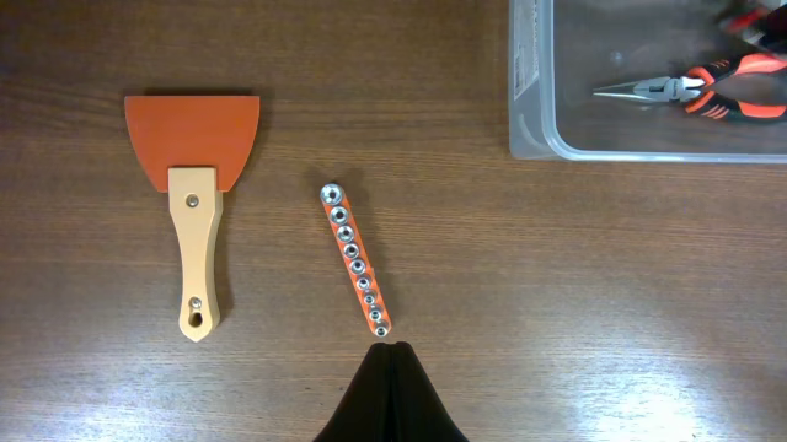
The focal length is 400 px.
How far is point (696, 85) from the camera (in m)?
0.300
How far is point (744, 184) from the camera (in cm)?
31.9
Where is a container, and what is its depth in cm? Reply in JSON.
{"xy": [585, 43], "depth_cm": 31.2}
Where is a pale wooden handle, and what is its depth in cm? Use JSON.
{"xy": [194, 195], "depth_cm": 29.2}
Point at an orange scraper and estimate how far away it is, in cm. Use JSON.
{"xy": [192, 133], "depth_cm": 29.2}
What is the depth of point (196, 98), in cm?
29.2
